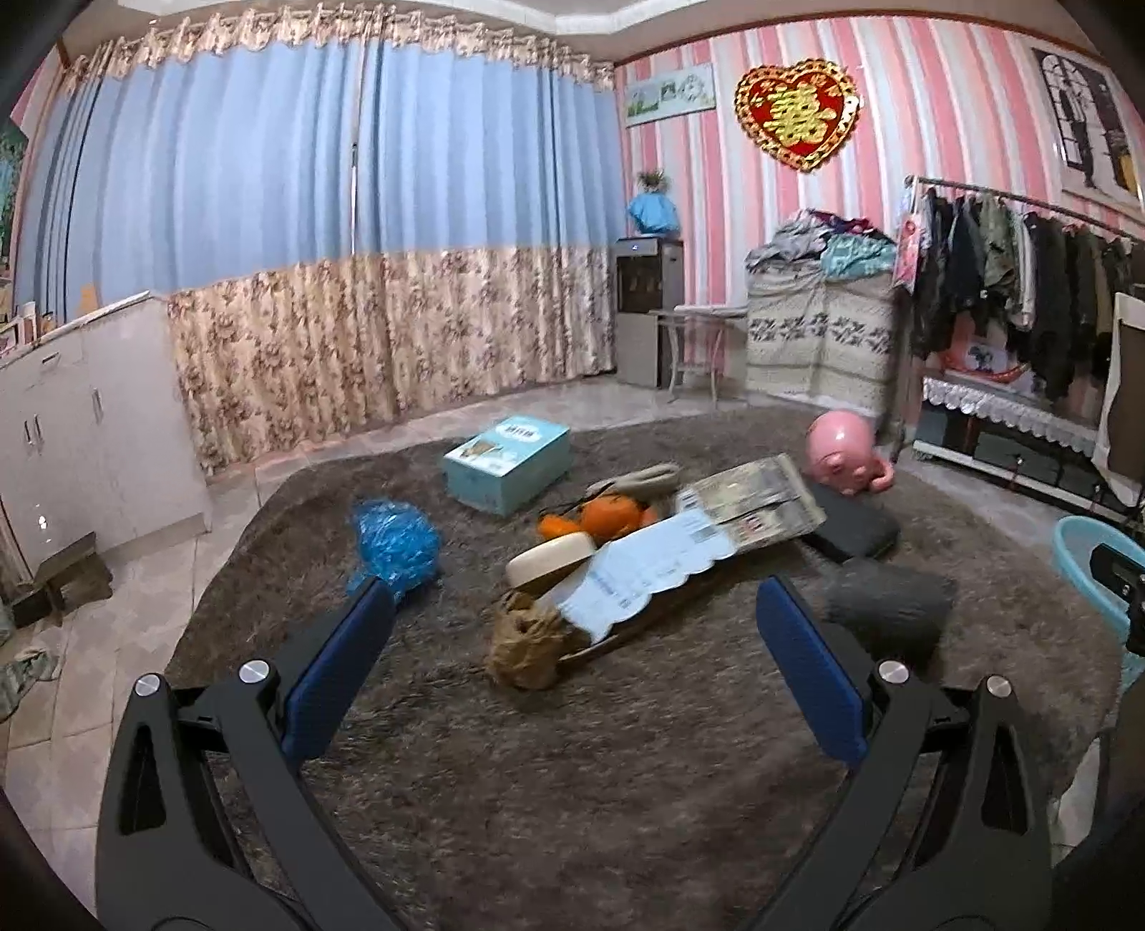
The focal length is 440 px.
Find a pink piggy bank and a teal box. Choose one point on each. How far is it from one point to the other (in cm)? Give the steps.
Pink piggy bank: pixel (845, 452), depth ≈ 37.4 cm
Teal box: pixel (509, 465), depth ≈ 38.0 cm
Gap in the image plane ≈ 32.2 cm
Depth gap = 38.0 − 37.4 = 0.6 cm
Total distance = √(gap in the image plane² + depth gap²) = √(32.2² + 0.6²) = 32.2 cm
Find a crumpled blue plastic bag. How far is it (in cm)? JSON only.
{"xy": [396, 545], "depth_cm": 27.5}
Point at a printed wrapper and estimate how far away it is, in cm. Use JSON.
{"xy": [759, 495], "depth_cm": 32.6}
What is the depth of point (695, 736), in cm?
18.2
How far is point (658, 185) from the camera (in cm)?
261.0
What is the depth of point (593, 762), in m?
0.174
